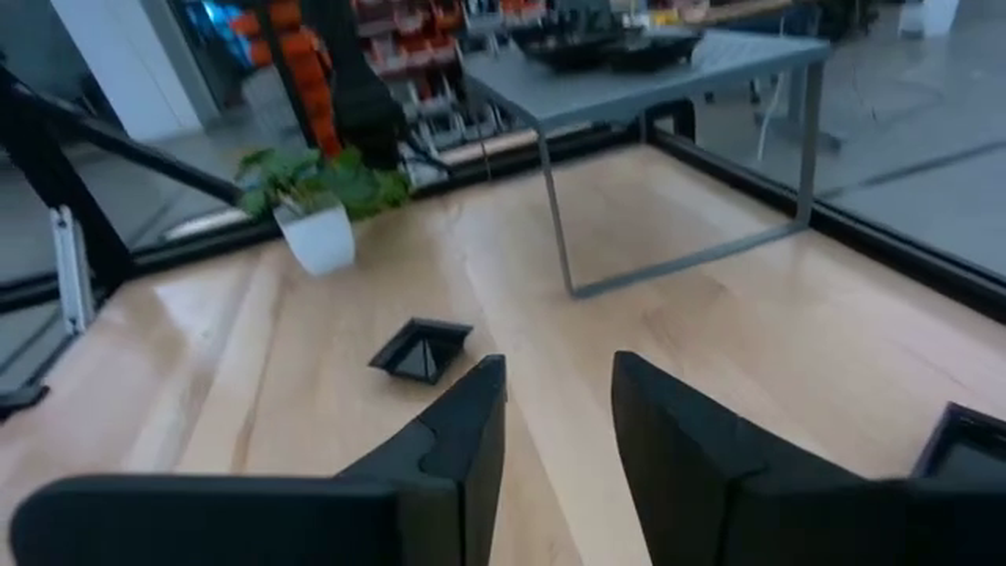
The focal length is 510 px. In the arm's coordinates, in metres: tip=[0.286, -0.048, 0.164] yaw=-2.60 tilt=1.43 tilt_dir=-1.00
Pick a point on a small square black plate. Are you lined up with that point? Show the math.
Small square black plate: at (425, 346)
Going straight down, the gripper lands: below the image
Offset right in the image ≈ -0.104 m
Offset up in the image ≈ 0.234 m
Image right, in the arm's axes = (cos(yaw), sin(yaw)) = (cos(-2.60), sin(-2.60)) = (-0.857, -0.516)
Image up, in the arm's axes = (-sin(yaw), cos(yaw)) = (0.516, -0.857)
Move = offset right × image right + offset up × image up = -0.104 × (-0.857, -0.516) + 0.234 × (0.516, -0.857) = (0.210, -0.147) m
New position = tip + move = (0.286, -0.048) + (0.210, -0.147) = (0.496, -0.195) m
Length of the move = √(0.210² + (-0.147)²) = 0.256 m
Lined up (within 0.02 m)? 0.256 ≥ 0.02, so no
